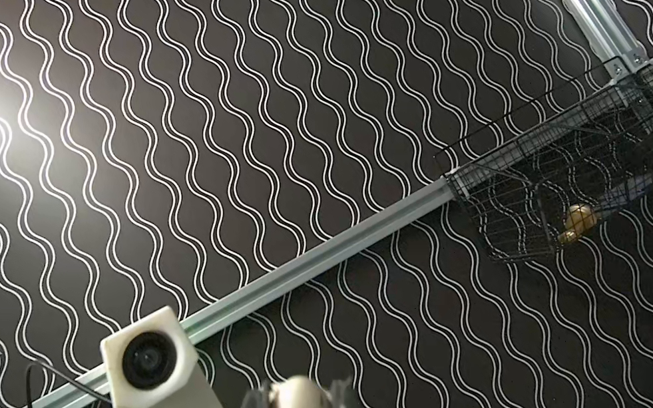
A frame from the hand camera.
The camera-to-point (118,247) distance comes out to 55 cm.
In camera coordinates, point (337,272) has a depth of 59 cm.
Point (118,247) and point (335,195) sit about 28 cm from each other.
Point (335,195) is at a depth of 61 cm.
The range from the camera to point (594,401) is 63 cm.
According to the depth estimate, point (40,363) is 51 cm from the camera.
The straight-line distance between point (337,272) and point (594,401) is 37 cm.
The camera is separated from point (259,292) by 55 cm.
